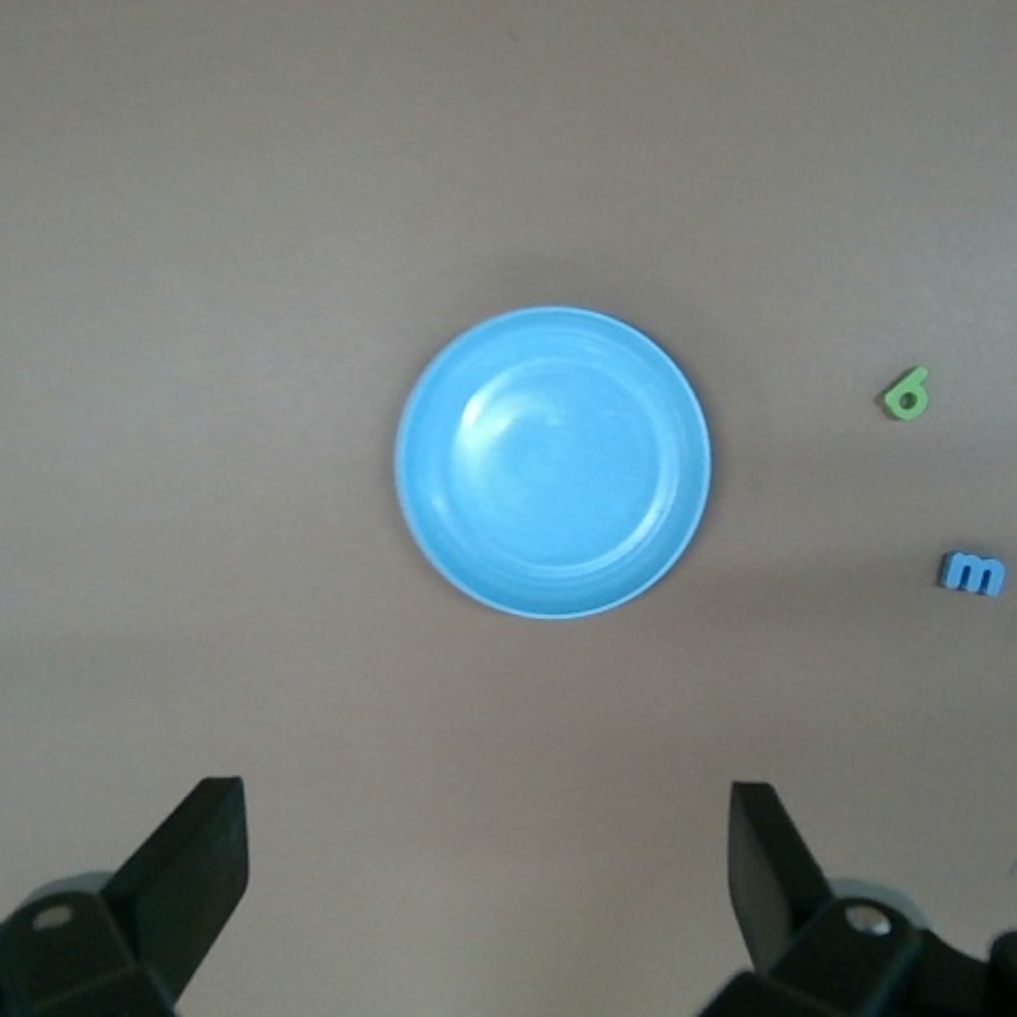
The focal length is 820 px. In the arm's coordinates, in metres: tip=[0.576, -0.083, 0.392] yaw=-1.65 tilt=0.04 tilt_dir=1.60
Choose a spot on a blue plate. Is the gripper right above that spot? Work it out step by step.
Blue plate: pixel (554, 445)
Where the gripper would land: (548, 557)
Error right in the image ≈ 0.005 m
Error up in the image ≈ 0.074 m
Image right, in the arm's axes = (cos(yaw), sin(yaw)) = (cos(-1.65), sin(-1.65)) = (-0.079, -0.997)
Image up, in the arm's axes = (-sin(yaw), cos(yaw)) = (0.997, -0.079)
Move = error right * image right + error up * image up = 0.005 * (-0.079, -0.997) + 0.074 * (0.997, -0.079) = (0.073, -0.011) m
Goal = tip + move = (0.576, -0.083) + (0.073, -0.011) = (0.649, -0.094) m
Length of the move = sqrt(0.073^2 + (-0.011)^2) = 0.074 m
Lined up (within 0.02 m)? 0.074 >= 0.02, so no
